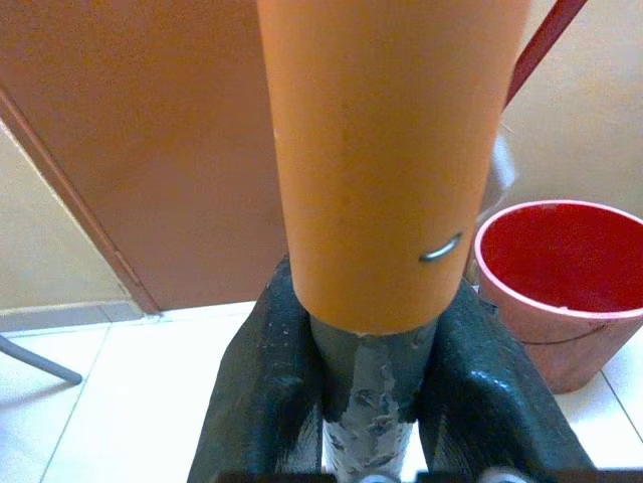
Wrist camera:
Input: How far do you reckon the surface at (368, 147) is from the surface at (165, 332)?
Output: roughly 107.4 cm
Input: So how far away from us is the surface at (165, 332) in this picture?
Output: roughly 101.7 cm
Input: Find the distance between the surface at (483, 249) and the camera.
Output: roughly 75.2 cm
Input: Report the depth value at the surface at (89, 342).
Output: roughly 102.1 cm
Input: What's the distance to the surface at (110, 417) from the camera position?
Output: roughly 87.8 cm
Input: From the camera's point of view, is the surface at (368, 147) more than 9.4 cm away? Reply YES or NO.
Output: NO
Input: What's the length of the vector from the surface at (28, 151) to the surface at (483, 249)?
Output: roughly 86.7 cm
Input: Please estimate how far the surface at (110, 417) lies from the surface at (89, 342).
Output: roughly 22.8 cm
